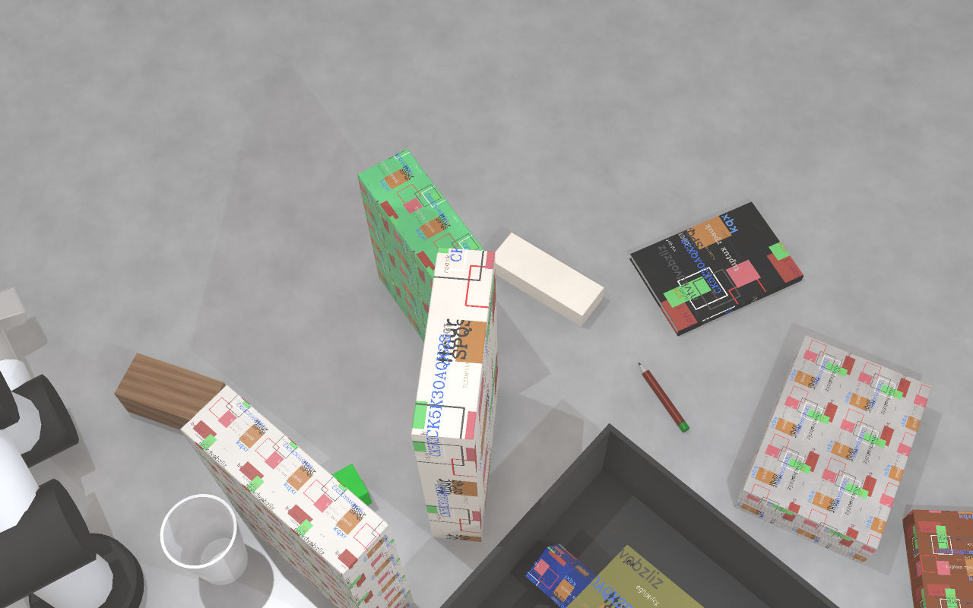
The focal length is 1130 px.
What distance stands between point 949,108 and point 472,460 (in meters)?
0.89

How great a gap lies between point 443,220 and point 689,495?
37.2cm

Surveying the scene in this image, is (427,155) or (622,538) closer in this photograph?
(622,538)

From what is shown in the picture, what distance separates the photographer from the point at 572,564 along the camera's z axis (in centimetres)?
116.5

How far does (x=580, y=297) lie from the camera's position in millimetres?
1335

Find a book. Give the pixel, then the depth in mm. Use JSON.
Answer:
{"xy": [715, 268], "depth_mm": 1369}

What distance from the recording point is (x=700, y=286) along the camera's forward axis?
1358 millimetres

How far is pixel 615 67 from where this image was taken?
153.6 centimetres

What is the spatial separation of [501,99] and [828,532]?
27.47 inches

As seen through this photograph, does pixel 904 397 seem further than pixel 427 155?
No

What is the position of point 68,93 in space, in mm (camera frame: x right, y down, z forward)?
(-566, -285, 1533)

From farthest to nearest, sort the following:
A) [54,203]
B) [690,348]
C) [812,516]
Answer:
[54,203], [690,348], [812,516]

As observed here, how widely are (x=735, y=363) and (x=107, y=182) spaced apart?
825mm

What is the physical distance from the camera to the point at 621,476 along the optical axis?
1230mm

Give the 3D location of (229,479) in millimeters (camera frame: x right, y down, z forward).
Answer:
(-233, 159, 1025)

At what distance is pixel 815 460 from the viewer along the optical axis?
1.20 metres

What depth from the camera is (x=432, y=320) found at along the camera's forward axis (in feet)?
3.33

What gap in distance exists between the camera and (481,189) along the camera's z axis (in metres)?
1.45
